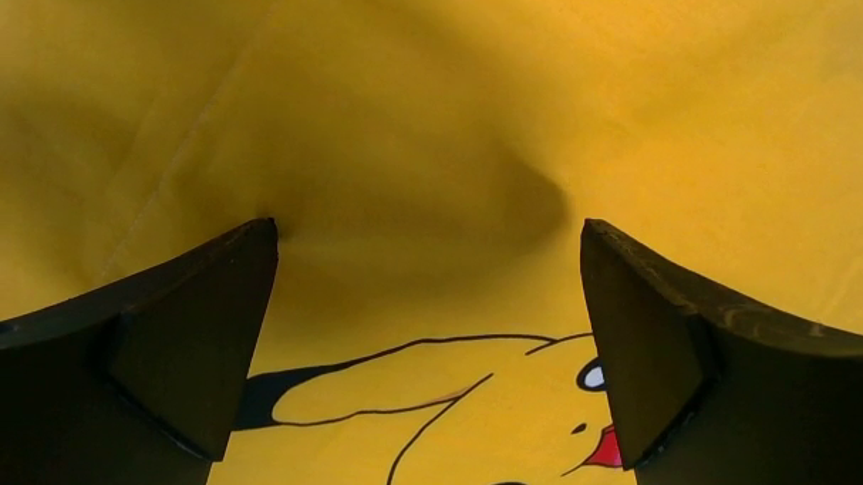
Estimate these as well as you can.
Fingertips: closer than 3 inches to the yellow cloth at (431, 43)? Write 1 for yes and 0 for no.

1

